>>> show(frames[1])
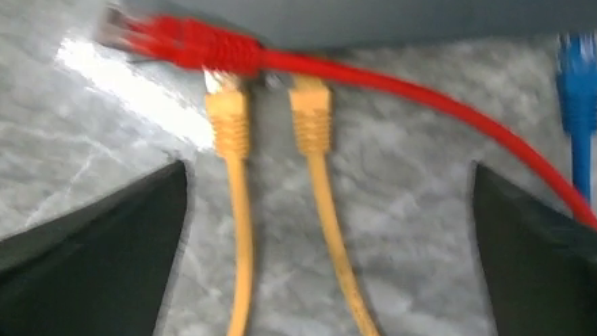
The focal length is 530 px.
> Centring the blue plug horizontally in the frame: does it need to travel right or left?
Left.
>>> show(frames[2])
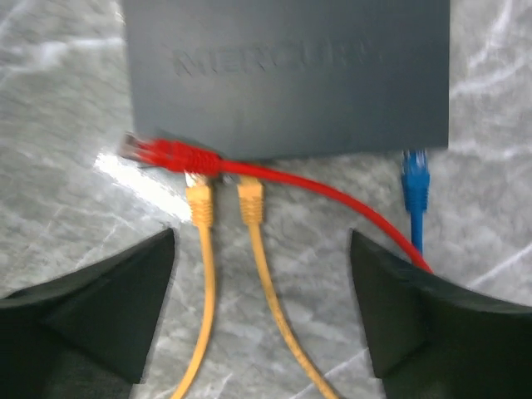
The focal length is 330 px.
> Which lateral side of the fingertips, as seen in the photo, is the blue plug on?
Right.
